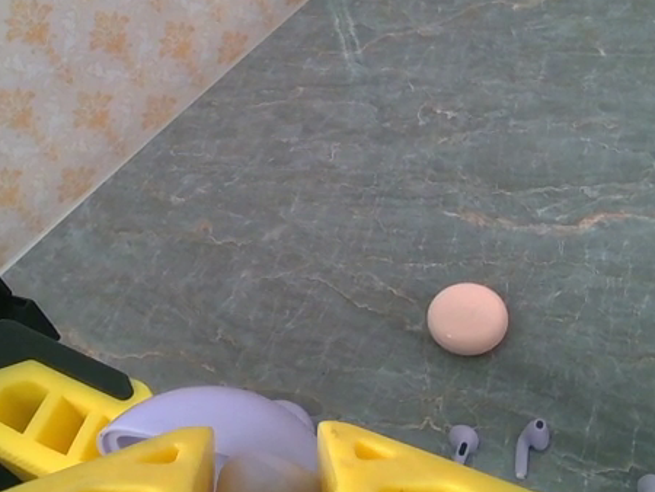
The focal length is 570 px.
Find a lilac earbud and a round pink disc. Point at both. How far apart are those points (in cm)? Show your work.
Lilac earbud: at (536, 437), depth ≈ 31.0 cm
Round pink disc: at (467, 316), depth ≈ 36.0 cm
Difference across the image ≈ 6.3 cm
Depth difference = 36.0 - 31.0 = 5.0 cm
Straight-line distance = √(difference across the image² + depth difference²) = √(6.3² + 5.0²) = 8.0 cm
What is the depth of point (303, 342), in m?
0.415
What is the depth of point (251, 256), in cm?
48.9
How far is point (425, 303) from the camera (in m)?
0.399
